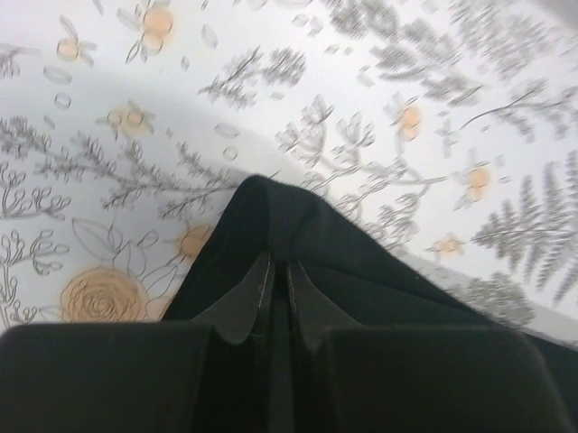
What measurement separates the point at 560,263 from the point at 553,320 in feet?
0.127

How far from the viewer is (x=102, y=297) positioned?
172mm

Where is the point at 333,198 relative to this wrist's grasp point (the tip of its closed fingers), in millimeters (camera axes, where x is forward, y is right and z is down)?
(42, 29, -29)

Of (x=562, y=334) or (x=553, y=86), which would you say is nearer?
(x=553, y=86)

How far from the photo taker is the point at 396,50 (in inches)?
7.49

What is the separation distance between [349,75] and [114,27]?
0.116 metres

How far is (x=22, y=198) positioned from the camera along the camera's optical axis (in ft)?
0.527

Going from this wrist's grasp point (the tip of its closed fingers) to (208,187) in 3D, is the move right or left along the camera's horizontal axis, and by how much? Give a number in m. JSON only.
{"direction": "left", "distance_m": 0.035}

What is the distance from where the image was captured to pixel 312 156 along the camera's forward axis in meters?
0.187

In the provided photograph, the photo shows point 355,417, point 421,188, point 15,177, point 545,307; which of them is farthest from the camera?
point 545,307

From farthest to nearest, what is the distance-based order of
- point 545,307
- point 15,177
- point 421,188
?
point 545,307 > point 421,188 > point 15,177

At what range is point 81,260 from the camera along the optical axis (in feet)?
0.553

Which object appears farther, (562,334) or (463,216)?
(562,334)

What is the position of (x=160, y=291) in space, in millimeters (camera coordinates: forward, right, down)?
(178, -61, 36)

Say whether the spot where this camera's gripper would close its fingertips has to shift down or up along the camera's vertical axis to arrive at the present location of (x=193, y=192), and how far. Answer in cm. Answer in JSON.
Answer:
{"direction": "up", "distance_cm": 3.2}

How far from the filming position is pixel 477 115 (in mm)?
205

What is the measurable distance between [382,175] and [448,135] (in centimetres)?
4.7

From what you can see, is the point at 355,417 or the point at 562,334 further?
the point at 562,334

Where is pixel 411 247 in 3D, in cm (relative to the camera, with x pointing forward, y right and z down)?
(20.5, 7.5, 1.6)

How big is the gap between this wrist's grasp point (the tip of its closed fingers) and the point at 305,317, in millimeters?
67

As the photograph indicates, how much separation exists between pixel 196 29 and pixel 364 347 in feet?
0.581

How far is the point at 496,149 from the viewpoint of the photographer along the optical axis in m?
0.210

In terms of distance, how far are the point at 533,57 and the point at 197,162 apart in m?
0.206

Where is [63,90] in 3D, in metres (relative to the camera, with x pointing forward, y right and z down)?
(0.159, -0.099, -0.059)

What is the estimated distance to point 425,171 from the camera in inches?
7.93

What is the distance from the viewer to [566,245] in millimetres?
229

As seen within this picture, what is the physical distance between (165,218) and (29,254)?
64mm
